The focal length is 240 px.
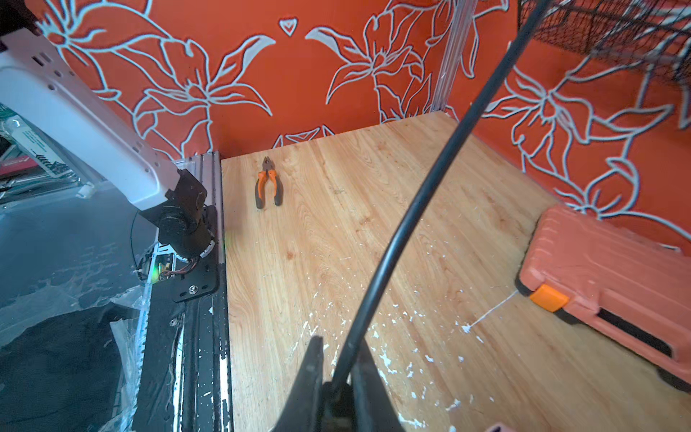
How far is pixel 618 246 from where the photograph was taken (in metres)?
0.35

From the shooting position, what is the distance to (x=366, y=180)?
0.56 metres

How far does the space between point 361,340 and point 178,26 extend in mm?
597

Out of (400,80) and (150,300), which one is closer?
(150,300)

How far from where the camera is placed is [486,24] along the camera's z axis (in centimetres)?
56.3

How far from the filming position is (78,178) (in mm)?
528

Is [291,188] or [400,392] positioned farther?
[291,188]

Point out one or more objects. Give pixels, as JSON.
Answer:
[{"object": "cord", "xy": [422, 194]}]

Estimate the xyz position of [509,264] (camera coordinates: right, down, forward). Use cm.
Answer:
(26.6, 7.7, 37.4)

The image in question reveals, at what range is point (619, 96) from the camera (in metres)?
0.40

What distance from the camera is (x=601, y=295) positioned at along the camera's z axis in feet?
0.99

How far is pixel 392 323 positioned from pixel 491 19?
2.147 feet

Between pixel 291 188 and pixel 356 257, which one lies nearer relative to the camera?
pixel 356 257

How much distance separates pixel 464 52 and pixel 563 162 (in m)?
0.35

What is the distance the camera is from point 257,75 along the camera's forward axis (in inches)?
21.29

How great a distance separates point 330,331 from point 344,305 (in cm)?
4.1

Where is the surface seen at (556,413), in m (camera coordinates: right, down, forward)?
(0.227, 0.197, 0.251)

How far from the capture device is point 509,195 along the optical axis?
499mm
